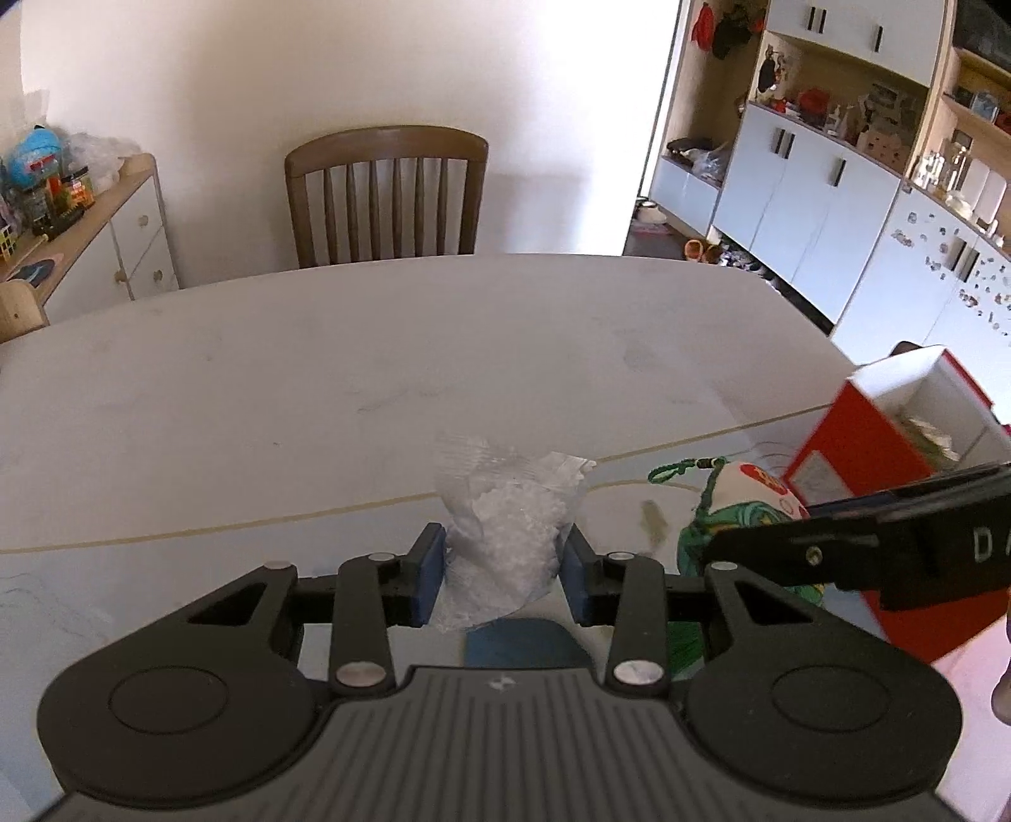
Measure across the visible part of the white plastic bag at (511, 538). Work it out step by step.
Actual span ≈ 5.1 cm
Edges: (508, 614), (516, 452)
Span in the image = sqrt((516 - 508)^2 + (614 - 452)^2) = 162 px
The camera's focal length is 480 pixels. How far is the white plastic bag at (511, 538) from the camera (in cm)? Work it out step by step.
Distance from the camera = focal length * actual span / span in the image = 480 * 5.1 / 162 = 15.1 cm
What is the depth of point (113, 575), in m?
0.211
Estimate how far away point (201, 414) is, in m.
0.309
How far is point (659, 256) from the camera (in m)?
2.358
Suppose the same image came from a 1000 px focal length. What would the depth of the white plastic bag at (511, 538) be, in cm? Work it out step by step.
Distance from the camera = focal length * actual span / span in the image = 1000 * 5.1 / 162 = 31.5 cm
